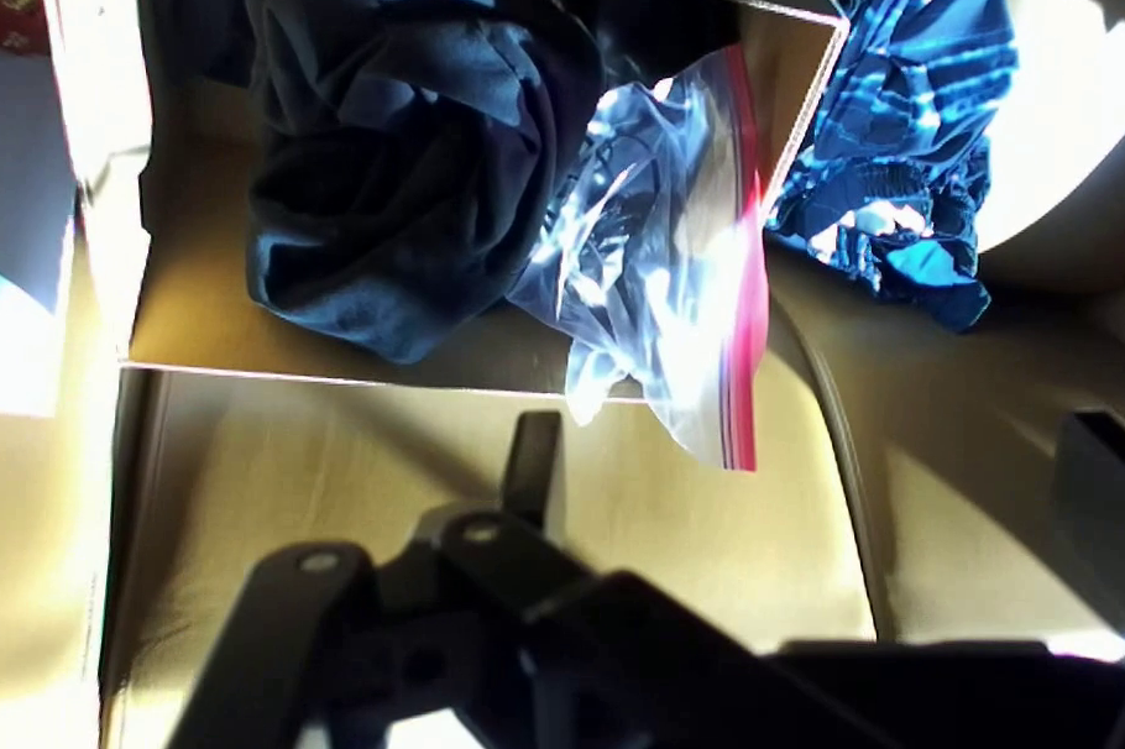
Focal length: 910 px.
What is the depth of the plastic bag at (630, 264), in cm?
62.1
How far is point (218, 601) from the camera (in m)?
0.569
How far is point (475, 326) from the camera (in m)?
0.671
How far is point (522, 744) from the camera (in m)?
0.106
